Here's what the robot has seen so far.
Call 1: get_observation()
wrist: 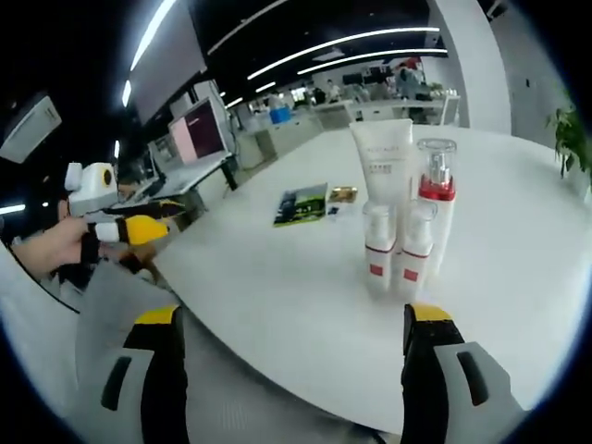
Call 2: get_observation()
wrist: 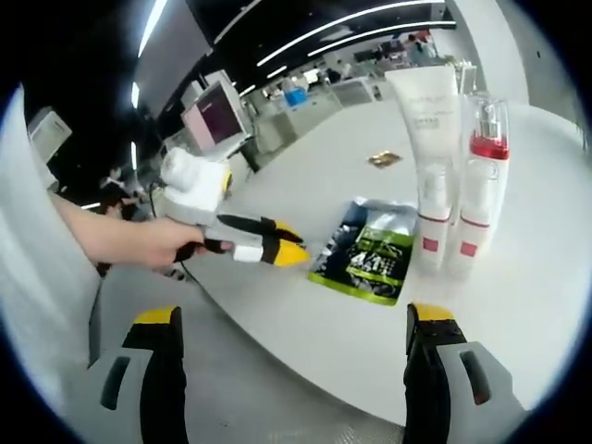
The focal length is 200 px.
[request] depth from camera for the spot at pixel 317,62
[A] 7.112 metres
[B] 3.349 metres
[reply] [B]
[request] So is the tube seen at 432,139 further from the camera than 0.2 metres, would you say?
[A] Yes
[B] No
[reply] [B]
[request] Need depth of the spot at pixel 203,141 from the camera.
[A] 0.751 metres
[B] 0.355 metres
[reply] [A]
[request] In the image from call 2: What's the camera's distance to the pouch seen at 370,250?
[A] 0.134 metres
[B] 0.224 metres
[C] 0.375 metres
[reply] [B]
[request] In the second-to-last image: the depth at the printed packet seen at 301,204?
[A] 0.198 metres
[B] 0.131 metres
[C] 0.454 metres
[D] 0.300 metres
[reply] [C]
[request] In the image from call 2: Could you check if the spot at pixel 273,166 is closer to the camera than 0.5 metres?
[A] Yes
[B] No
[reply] [B]
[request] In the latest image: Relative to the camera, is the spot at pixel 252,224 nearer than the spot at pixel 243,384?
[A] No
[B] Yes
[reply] [A]
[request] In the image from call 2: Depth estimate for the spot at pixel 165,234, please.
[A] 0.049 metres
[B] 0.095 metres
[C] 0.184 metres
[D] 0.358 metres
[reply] [C]
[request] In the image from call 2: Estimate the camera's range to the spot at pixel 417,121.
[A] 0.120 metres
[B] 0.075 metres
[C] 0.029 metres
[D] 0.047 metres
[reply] [A]
